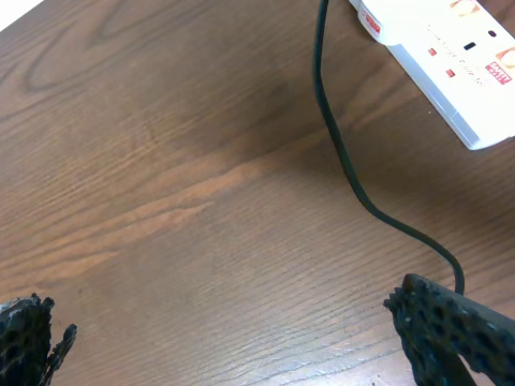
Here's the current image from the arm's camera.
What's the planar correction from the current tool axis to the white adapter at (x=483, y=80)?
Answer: right by 19.7 cm and up by 4.0 cm
